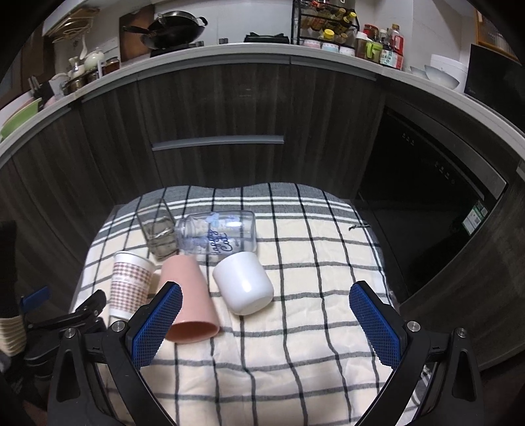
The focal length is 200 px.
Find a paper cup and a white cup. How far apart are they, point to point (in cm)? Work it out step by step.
Paper cup: pixel (132, 269), depth ≈ 23.3 cm
White cup: pixel (245, 286), depth ≈ 23.3 cm
Offset in the image plane ≈ 16.2 cm
Depth offset = 23.3 - 23.3 = 0.0 cm
Distance = √(offset in the image plane² + depth offset²) = √(16.2² + 0.0²) = 16.2 cm
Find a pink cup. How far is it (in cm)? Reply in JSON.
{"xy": [183, 269], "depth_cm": 24.2}
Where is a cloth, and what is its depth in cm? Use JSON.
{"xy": [298, 361], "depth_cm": 21.6}
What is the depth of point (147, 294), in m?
0.25
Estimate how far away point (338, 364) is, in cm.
20.9
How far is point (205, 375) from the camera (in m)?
0.20
